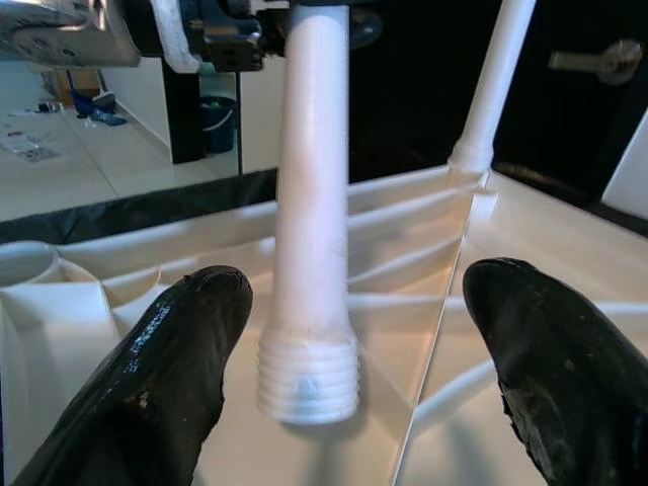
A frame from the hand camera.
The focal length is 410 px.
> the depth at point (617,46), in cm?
About 52.3 centimeters.
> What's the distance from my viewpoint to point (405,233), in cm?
About 39.2 centimeters.
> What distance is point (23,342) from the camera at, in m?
About 0.229 meters.
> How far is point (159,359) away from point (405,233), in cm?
About 34.5 centimeters.
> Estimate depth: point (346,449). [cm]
About 19.5 centimeters.
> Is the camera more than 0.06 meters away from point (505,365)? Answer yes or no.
Yes.
